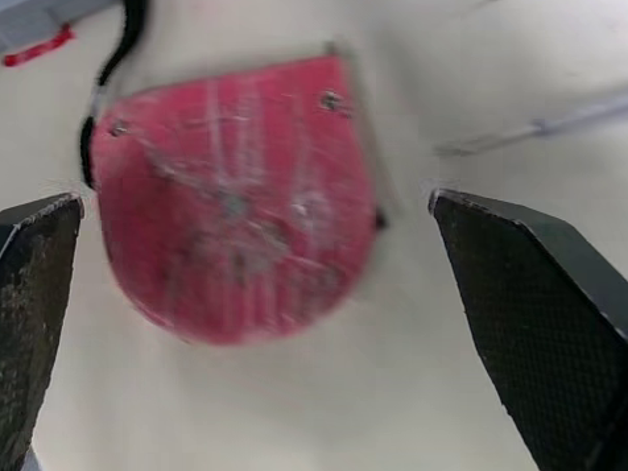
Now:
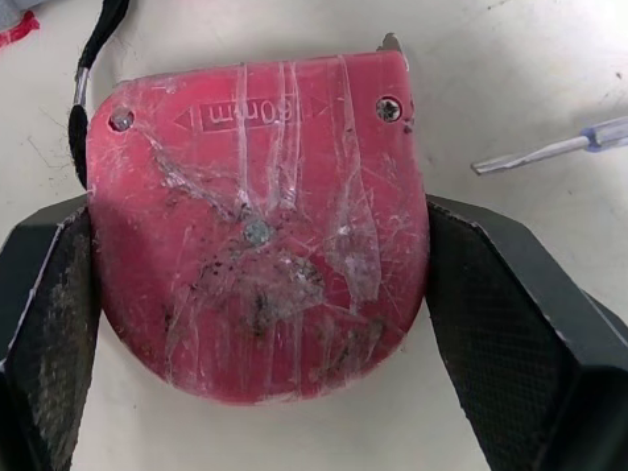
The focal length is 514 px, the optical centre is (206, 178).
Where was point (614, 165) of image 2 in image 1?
[561, 151]
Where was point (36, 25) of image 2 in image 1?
[72, 35]
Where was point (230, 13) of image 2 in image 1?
[233, 24]
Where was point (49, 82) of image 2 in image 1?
[83, 83]
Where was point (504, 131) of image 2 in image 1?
[467, 122]
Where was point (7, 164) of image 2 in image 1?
[49, 150]
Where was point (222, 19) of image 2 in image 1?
[227, 29]
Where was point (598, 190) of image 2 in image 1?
[547, 172]
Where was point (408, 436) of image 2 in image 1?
[375, 370]
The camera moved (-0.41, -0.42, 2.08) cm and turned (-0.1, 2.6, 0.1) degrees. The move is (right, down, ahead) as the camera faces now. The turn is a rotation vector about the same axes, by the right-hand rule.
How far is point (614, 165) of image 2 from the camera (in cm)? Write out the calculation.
Match in image 1: (561, 151)
Lens distortion: too large to triangulate
Estimated depth: about 10.2 cm
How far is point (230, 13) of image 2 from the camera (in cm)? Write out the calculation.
Match in image 1: (233, 24)
Lens distortion: small
Without the rotation = (233, 24) rotated by (0.1, -2.6, -0.1) degrees = (209, 23)
Shift in x = 209 - 230 = -21 px
Pixels from centre = 209 - 206 = 3 px
Depth = (focal length * move right - pixels from centre * move ahead) / shift = (514 * (-0.41) - 3 * 2.08) / (-21) = (-210.74 - 6.24) / (-21) = -216.98 / (-21) = 10.3 cm
